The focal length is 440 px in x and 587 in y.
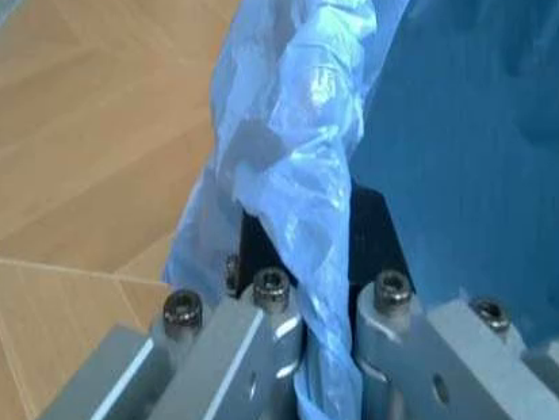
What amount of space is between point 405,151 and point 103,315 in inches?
18.55

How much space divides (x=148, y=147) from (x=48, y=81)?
249mm

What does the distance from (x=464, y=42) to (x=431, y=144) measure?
0.040 metres

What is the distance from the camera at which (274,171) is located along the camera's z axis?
95mm

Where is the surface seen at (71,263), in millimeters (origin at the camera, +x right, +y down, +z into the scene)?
(-290, 55, 599)

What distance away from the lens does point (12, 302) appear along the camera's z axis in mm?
561

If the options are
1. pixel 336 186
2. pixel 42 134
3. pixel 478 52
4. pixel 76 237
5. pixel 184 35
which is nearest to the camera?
pixel 336 186

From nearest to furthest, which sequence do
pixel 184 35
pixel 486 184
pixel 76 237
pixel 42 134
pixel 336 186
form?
pixel 336 186 < pixel 486 184 < pixel 76 237 < pixel 42 134 < pixel 184 35

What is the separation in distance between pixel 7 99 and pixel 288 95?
84.0 cm

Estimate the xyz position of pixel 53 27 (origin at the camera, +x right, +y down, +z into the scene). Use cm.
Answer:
(-48.1, -29.0, 89.3)

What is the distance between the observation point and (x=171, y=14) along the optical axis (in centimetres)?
94.8

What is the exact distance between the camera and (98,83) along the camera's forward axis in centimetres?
80.6

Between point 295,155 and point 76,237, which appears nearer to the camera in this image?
point 295,155

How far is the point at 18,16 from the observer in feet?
2.966

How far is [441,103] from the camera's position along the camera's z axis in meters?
0.201

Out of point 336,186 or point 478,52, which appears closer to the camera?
point 336,186

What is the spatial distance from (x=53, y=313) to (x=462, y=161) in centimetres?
52.8

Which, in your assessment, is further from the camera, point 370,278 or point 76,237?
point 76,237

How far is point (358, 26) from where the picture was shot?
10.7cm

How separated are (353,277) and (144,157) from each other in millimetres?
666

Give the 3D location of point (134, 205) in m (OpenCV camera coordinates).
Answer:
(-0.222, -0.006, 0.659)

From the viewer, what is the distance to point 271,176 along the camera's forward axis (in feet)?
0.311

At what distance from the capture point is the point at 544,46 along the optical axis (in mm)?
180
